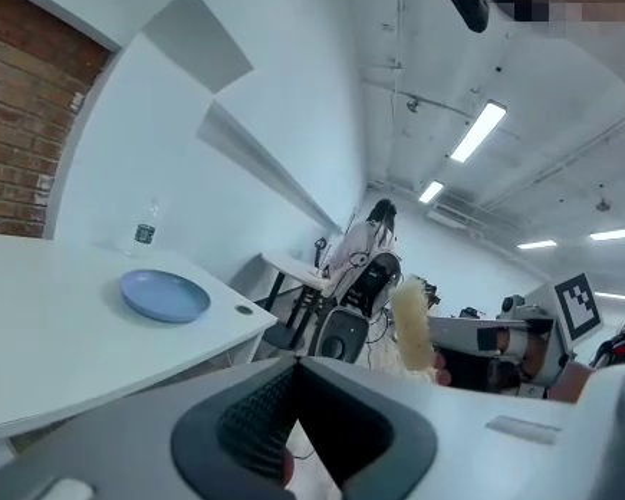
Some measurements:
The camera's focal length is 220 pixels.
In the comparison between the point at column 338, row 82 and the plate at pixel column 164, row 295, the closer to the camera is the plate at pixel column 164, row 295.
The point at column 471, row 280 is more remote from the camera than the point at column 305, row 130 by 2.63 m.
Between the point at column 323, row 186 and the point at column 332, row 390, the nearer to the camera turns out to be the point at column 332, row 390.
